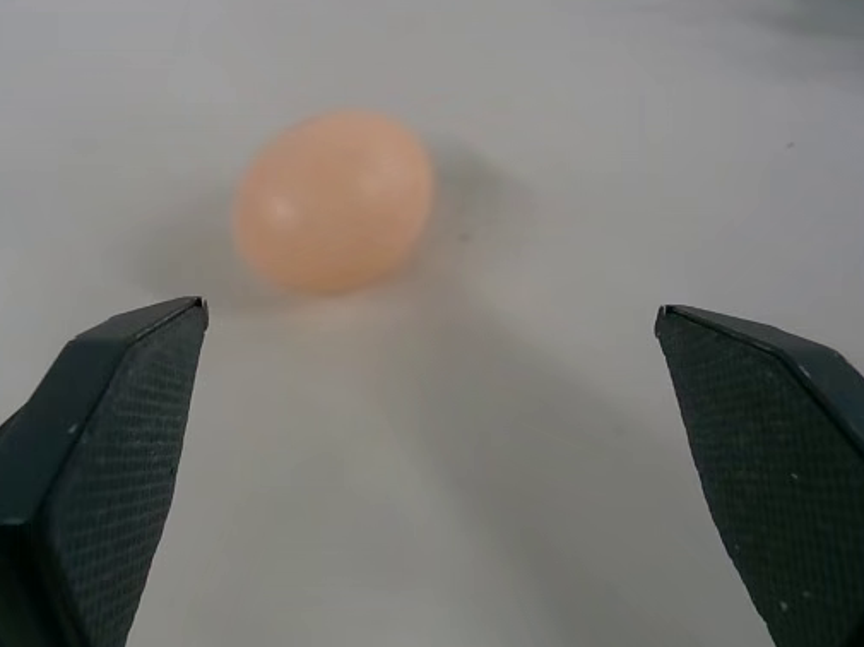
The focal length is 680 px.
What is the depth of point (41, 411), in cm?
6.5
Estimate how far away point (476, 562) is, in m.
0.107
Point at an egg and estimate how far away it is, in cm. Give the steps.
Location: (336, 197)
Opposite edges: (235, 202), (432, 202)
Size in pixels = 432 - 235 = 197 px
Real size ≈ 4.5 cm
Depth = focal length · real size / size in pixels = 680 · 4.5 / 197 = 15.5 cm
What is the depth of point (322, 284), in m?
0.148
